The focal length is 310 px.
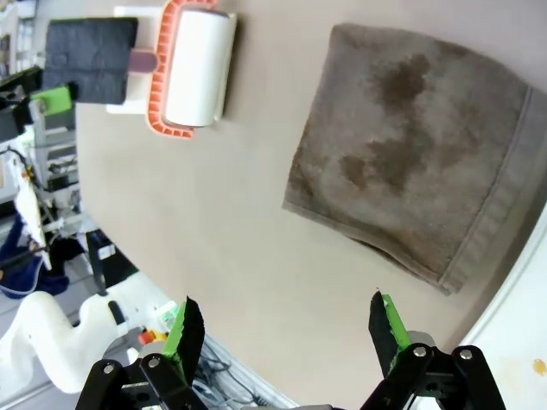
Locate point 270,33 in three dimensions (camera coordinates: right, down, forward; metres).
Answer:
(-0.003, -0.153, 0.254)

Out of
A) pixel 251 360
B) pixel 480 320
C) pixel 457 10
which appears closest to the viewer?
pixel 457 10

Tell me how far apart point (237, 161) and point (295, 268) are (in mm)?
122

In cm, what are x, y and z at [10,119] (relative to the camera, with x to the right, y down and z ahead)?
(-22.0, -7.3, 19.2)

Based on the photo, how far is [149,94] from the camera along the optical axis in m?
0.27

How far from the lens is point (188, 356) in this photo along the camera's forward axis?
4.27 inches

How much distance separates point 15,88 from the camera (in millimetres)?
239

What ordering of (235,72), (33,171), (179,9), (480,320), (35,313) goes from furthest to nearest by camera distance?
(33,171) → (35,313) → (235,72) → (179,9) → (480,320)

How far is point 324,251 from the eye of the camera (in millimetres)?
285

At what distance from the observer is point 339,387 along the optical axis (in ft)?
1.05

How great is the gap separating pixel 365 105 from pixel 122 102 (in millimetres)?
213

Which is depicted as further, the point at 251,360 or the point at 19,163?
the point at 19,163

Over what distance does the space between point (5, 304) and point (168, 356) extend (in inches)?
157.34

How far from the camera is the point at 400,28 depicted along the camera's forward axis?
188 mm

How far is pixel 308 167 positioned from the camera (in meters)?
0.26

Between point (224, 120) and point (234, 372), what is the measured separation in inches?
25.49

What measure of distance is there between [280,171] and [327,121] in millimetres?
73

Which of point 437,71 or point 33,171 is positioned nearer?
point 437,71

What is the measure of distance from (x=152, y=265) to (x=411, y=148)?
0.45m

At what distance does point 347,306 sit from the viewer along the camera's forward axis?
28.4 centimetres

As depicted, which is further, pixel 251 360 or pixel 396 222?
pixel 251 360

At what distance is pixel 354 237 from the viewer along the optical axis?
24.3cm

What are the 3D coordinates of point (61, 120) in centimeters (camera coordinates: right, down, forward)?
(-149.4, -60.6, 183.4)
